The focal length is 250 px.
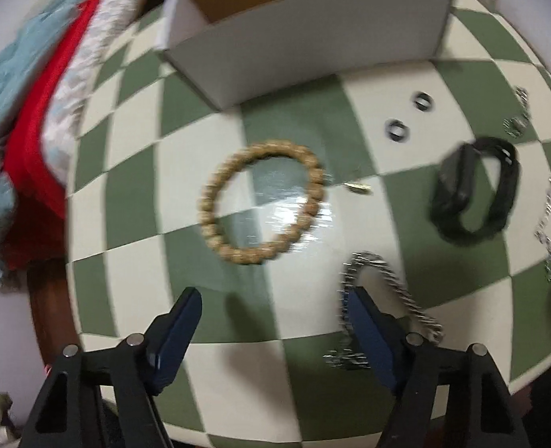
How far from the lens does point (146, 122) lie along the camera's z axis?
0.184 metres

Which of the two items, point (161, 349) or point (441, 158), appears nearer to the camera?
point (161, 349)

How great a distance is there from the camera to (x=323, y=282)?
12.7 cm

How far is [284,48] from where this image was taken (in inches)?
4.43

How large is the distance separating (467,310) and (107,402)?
32.8 centimetres

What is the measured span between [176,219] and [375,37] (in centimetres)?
17.6

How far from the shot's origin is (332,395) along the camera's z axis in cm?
11.5

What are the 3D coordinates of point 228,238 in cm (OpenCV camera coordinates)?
(-2.8, 0.9, 14.5)

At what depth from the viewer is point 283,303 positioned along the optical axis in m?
0.131

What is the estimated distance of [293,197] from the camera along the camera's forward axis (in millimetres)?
137

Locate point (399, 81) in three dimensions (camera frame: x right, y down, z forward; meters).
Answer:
(0.082, -0.094, 0.127)

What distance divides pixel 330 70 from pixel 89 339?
1.045 ft

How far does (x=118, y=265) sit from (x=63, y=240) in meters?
0.122

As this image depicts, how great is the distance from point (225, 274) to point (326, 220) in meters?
0.067

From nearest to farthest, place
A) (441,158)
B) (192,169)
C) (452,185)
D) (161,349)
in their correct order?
(161,349) < (452,185) < (441,158) < (192,169)

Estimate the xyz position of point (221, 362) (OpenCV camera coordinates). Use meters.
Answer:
(-0.035, 0.089, 0.136)

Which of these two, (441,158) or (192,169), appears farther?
(192,169)

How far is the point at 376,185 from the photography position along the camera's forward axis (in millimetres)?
125

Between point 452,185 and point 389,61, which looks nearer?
point 452,185

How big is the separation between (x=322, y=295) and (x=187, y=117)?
159 millimetres

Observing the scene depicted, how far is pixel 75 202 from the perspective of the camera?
20.5cm

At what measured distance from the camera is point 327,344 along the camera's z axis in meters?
0.121

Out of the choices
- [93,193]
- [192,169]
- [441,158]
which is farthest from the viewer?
[93,193]
